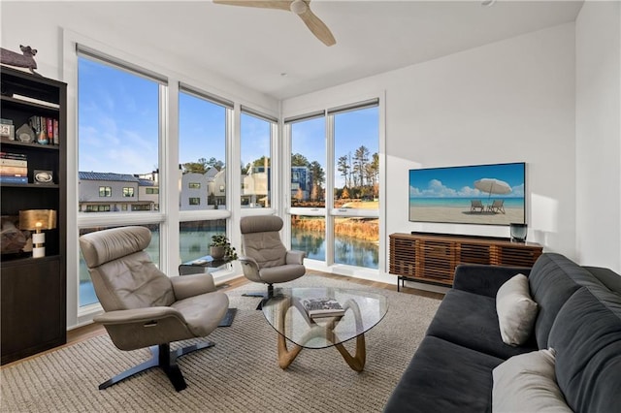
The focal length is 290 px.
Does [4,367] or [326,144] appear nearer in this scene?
[4,367]

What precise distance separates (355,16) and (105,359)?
3748 mm

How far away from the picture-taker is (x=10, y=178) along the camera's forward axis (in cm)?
227

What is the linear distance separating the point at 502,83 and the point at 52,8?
4.70 m

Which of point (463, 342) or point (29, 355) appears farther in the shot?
point (29, 355)

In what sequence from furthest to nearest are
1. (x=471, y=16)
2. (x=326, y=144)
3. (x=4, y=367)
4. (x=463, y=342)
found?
(x=326, y=144) > (x=471, y=16) > (x=4, y=367) > (x=463, y=342)

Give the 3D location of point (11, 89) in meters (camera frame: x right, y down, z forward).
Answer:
(-2.51, -0.98, 2.44)

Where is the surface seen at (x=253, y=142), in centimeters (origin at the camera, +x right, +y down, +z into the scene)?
(-99, -112, 506)

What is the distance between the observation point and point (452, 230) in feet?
12.4

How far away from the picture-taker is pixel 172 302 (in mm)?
2400

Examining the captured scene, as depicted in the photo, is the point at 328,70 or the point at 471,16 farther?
the point at 328,70

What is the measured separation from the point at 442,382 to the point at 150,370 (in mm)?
1946

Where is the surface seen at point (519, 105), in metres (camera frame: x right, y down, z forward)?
(2.40, -1.16, 3.34)

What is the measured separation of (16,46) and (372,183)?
13.7 feet

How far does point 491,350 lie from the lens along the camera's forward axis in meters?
1.59

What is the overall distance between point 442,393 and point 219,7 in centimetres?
337

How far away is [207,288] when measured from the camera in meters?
2.55

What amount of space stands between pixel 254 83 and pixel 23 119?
2889mm

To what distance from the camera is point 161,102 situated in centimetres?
367

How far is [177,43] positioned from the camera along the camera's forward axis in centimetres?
337

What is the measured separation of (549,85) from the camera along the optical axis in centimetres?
317

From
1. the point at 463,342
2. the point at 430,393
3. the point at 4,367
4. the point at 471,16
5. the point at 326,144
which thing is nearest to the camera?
the point at 430,393

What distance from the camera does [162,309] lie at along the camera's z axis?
1.76 metres
